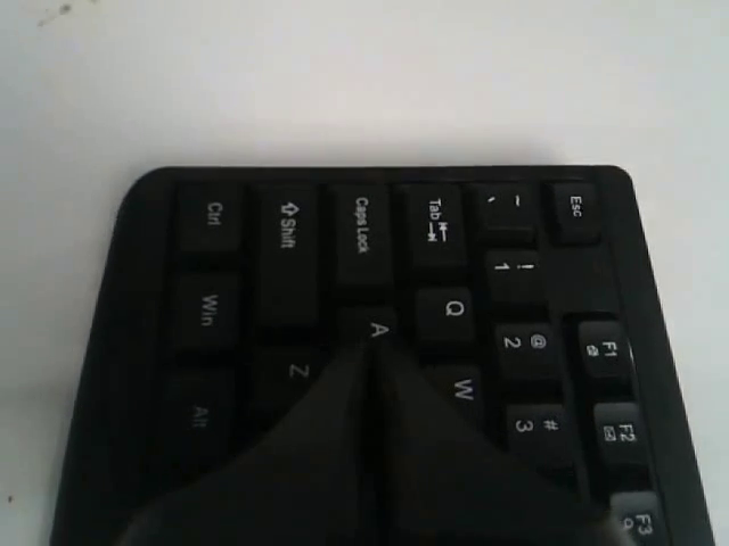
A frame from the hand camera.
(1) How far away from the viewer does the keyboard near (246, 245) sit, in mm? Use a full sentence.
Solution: The distance from the camera to the keyboard near (246, 245) is 139 mm.
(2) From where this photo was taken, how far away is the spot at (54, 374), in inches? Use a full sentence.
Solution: The estimated depth of the spot at (54, 374) from the camera is 5.6 in.
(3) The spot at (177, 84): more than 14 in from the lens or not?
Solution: No
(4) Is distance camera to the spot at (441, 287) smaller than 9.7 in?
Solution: Yes
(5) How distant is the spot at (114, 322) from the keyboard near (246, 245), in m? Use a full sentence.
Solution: distance from the keyboard near (246, 245) to the spot at (114, 322) is roughly 0.036 m
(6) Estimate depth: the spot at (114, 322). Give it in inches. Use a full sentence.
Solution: The range from the camera to the spot at (114, 322) is 5.3 in.
